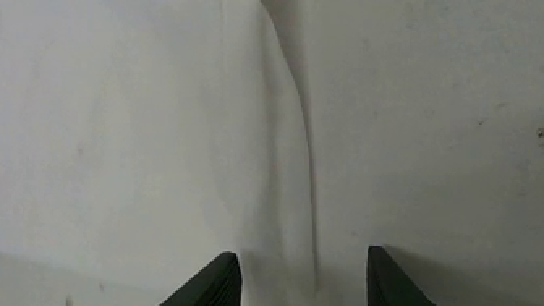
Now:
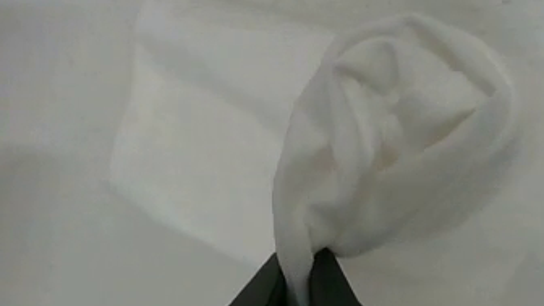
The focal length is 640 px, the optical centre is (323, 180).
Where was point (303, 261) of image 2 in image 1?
moved
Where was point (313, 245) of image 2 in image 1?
moved
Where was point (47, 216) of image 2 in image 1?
out of view
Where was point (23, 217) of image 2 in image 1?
out of view
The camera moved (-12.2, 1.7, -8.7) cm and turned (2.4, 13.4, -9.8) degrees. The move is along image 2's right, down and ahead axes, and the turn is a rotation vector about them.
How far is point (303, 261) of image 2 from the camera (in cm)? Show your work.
In image 1: it moved, so can't triangulate
Depth ≈ 14.0 cm
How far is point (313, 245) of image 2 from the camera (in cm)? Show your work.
In image 1: it moved, so can't triangulate
Depth ≈ 15.0 cm
